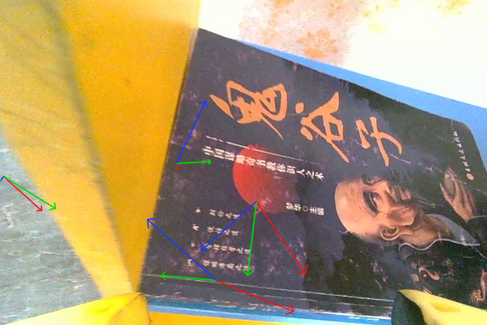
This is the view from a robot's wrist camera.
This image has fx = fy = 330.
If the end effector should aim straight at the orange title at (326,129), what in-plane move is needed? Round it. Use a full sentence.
The in-plane displacement between the gripper axis and the orange title at (326,129) amounts to 4 cm to the right and 2 cm up.
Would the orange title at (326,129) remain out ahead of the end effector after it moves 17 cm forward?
no
